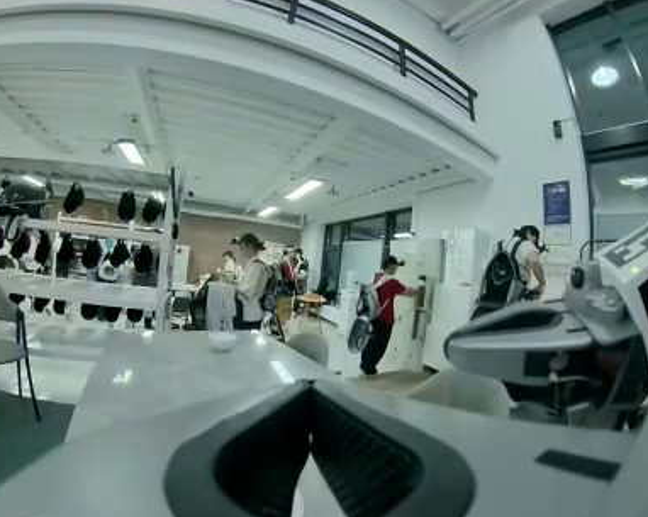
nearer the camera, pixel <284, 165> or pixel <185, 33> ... Pixel <185, 33>.
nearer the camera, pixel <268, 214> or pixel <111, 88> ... Pixel <111, 88>.
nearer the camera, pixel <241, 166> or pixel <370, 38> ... Pixel <370, 38>.
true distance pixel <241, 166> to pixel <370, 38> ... 2.6 m.
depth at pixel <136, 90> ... 1.6 m.
